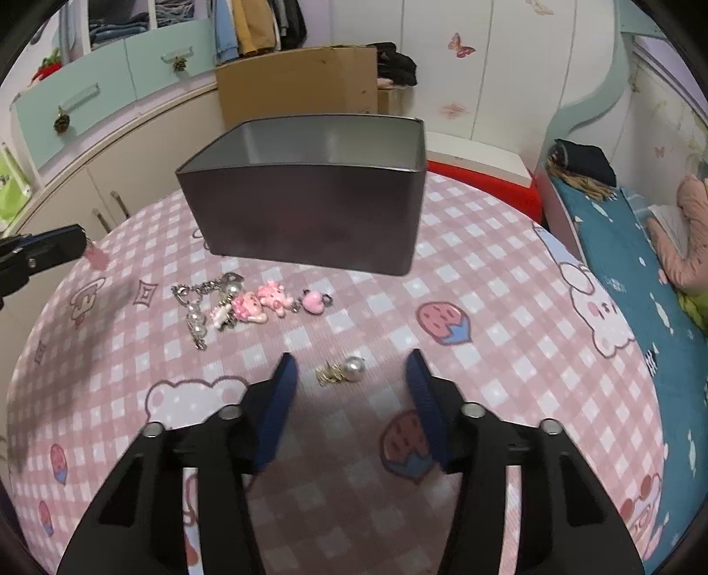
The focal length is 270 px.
Q: distance from camera to the round table @ (487, 274)?
A: 15.9 cm
Q: What's the z-distance of the pearl earring @ (343, 370) from the camera?
A: 12.4 cm
Q: distance camera the spot at (394, 409)
A: 11.4 cm
Q: How long would a straight line from the pearl earring @ (343, 370) to the round table @ (487, 274) be?
A: 10.9 cm
Q: What is the direct line distance between the spot at (199, 299) and the spot at (405, 310)?
A: 12.5 cm
